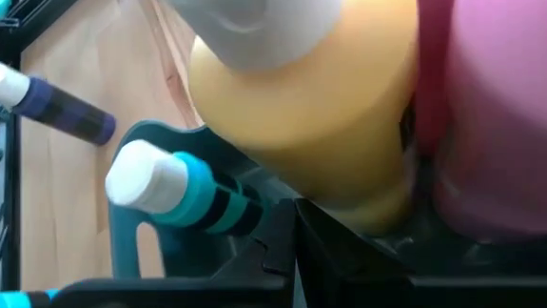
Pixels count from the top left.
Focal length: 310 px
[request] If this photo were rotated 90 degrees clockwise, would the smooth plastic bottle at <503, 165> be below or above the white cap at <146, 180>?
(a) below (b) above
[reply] (a) below
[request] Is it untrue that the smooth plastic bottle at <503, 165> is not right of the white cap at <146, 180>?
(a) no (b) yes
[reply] (b) yes
